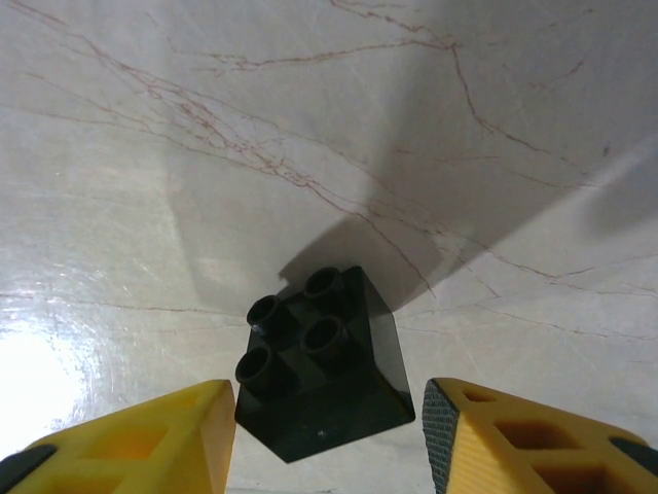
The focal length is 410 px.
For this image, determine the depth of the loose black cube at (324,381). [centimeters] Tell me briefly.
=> The estimated depth of the loose black cube at (324,381) from the camera is 7.5 centimeters.
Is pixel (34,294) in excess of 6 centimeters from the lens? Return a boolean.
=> True
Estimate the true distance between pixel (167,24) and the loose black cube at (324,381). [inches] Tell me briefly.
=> The Euclidean distance from pixel (167,24) to the loose black cube at (324,381) measures 2.7 inches.
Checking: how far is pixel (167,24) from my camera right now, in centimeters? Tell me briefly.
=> Measured from the camera, pixel (167,24) is 6.9 centimeters away.
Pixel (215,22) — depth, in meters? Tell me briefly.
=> The camera is separated from pixel (215,22) by 0.069 meters.
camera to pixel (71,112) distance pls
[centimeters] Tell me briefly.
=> The camera is separated from pixel (71,112) by 7.7 centimeters.
